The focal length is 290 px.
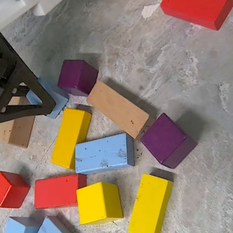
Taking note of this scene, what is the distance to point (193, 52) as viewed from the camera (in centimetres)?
28.2

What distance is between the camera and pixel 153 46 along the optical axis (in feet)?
1.000

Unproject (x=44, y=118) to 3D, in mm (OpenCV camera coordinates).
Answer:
(-88, 3, 352)

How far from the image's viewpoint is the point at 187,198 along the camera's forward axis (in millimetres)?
245

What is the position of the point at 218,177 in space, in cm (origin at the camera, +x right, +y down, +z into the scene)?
(8.1, 4.7, 23.9)

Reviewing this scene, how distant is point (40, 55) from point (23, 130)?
0.099 m

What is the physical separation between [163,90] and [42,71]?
169mm

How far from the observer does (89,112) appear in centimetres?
32.1

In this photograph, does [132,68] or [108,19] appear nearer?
[132,68]

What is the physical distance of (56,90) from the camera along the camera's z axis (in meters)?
0.342

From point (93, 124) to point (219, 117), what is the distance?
0.127 meters

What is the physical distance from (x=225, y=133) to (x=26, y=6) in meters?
0.191

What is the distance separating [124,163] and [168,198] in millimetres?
48

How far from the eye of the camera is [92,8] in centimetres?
36.2

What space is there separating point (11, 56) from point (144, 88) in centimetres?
12.9

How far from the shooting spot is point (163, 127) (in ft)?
0.792

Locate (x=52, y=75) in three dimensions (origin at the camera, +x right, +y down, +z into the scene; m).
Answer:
(-0.081, -0.046, 0.365)

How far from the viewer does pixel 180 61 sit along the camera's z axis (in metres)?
0.285

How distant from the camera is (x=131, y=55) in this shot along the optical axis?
12.37 inches
